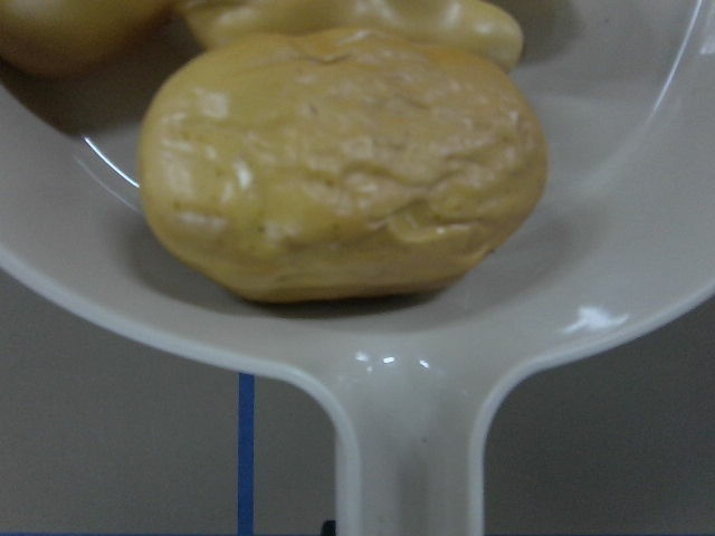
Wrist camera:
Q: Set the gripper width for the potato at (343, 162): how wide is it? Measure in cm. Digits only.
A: 6
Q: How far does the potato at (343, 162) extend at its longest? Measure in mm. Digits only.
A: 91
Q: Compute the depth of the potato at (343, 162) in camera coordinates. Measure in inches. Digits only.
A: 4
